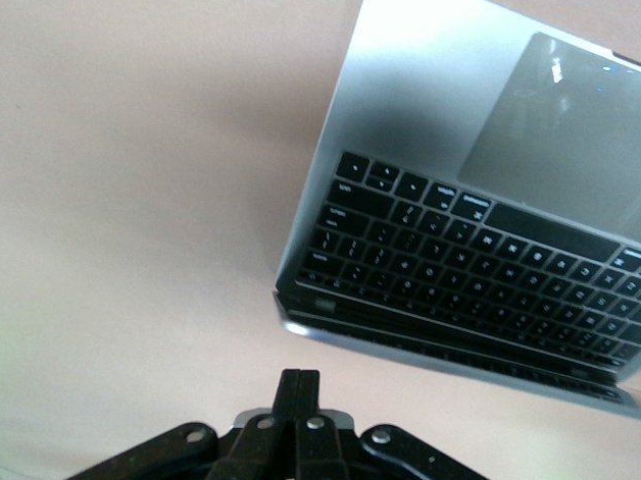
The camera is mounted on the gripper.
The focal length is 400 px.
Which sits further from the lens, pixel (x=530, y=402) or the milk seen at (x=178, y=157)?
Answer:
I'd need a view that shows the milk, and this one doesn't.
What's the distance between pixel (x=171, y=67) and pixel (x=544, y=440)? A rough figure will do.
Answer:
0.45 m
